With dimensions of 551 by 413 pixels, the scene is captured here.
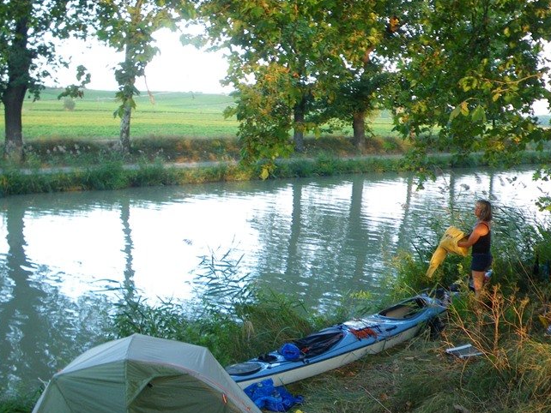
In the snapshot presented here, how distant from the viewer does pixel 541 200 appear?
8.29 meters

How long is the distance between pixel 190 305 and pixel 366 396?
5.68 metres

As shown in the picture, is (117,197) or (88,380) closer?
(88,380)

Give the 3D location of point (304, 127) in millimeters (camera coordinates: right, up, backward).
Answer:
(226, 620, -6557)

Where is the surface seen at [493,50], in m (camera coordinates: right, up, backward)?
(2.06, 1.49, -7.89)

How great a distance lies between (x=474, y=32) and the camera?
7805 millimetres

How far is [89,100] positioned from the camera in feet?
253

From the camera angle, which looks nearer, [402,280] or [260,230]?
[402,280]

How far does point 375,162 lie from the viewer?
117 feet

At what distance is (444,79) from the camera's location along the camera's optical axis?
760 centimetres

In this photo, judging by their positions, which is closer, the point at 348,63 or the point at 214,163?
the point at 348,63

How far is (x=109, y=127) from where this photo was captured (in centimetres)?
4661

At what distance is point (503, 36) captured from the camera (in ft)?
24.1

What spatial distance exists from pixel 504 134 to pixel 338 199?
18747 mm

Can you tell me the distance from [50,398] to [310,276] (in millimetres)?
9025

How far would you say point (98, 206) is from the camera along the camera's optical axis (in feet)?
75.8

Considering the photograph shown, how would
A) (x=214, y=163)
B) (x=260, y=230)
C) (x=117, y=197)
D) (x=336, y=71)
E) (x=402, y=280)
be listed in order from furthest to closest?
(x=214, y=163)
(x=117, y=197)
(x=260, y=230)
(x=402, y=280)
(x=336, y=71)

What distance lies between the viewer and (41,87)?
2731cm

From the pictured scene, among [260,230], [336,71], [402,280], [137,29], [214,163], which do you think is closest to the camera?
[137,29]

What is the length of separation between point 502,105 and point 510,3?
3.00 ft

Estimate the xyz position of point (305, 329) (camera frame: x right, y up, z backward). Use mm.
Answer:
(331, -1336, -9062)

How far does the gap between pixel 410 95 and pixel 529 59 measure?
47.9 inches

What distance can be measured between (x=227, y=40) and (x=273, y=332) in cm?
354
